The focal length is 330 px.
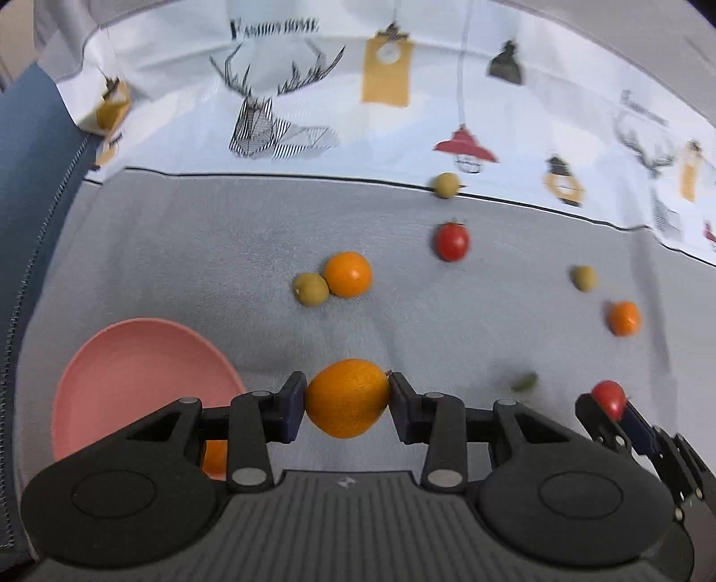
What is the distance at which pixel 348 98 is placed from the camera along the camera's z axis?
363 millimetres

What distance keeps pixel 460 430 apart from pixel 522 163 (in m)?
0.393

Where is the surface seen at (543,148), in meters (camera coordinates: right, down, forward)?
(0.261, -0.204, 0.361)

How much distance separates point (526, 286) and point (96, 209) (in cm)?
47.1

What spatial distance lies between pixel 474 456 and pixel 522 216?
25.5cm

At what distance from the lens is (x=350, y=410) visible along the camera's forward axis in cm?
12.8

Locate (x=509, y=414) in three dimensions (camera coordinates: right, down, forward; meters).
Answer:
(0.047, 0.034, 0.087)

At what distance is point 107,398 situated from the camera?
22.3cm

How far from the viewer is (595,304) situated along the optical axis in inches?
11.55

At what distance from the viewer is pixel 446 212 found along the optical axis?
32.1cm

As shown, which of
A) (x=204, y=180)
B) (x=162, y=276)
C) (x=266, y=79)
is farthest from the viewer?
(x=266, y=79)

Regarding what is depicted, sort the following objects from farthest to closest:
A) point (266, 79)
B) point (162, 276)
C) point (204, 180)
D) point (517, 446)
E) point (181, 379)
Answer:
point (266, 79)
point (204, 180)
point (162, 276)
point (181, 379)
point (517, 446)

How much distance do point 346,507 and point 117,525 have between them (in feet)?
0.141

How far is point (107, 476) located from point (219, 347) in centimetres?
22.2

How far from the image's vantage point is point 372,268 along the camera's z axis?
0.969ft

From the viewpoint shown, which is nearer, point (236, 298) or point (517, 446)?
point (517, 446)

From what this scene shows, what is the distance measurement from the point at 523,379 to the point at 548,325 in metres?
0.063

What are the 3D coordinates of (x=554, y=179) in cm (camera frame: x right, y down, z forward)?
(26.2, -15.4, 34.9)

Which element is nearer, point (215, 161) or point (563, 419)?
point (563, 419)

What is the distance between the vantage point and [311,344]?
0.882ft

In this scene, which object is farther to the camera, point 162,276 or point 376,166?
point 376,166

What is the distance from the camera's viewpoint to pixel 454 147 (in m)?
0.354

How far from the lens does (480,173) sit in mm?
344
